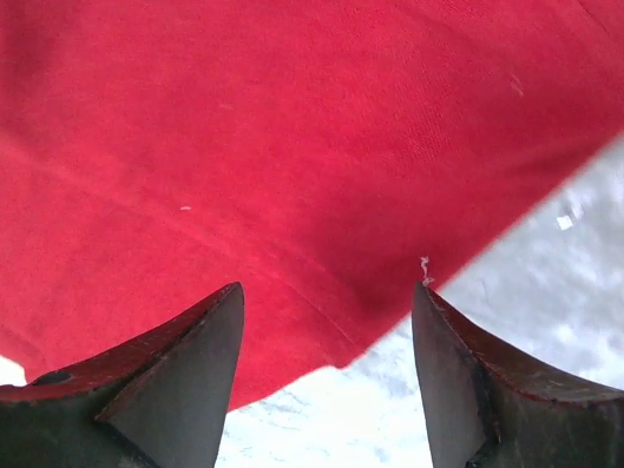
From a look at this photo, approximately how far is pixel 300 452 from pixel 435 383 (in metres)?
0.17

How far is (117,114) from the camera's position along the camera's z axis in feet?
0.56

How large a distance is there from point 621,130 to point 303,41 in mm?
101

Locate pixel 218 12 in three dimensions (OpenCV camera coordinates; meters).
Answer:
(-0.029, -0.069, 0.146)

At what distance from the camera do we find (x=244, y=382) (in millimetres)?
232

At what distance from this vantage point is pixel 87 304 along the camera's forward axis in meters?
0.23

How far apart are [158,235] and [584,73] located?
166 mm

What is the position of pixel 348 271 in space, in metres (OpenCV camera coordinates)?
(0.015, 0.015, 0.184)

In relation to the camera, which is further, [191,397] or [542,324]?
[542,324]

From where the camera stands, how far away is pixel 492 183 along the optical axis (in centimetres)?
15.2

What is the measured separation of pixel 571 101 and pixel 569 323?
0.09 meters

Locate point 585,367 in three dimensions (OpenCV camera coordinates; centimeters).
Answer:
(11.3, 5.5, 18.3)

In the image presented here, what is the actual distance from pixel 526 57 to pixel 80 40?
0.14m

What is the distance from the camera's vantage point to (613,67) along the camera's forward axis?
0.13 metres

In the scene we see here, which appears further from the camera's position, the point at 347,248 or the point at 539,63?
the point at 347,248

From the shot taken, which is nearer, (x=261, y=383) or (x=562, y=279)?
(x=562, y=279)

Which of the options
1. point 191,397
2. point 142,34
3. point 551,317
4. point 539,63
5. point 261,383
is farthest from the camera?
point 261,383

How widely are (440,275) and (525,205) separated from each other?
0.134 ft

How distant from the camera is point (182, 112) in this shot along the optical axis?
167mm

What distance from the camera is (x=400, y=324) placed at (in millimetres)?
194

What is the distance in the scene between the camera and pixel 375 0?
0.13 m

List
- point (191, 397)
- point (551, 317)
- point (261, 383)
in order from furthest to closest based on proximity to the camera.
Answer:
point (261, 383), point (551, 317), point (191, 397)

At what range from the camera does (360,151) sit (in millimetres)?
158
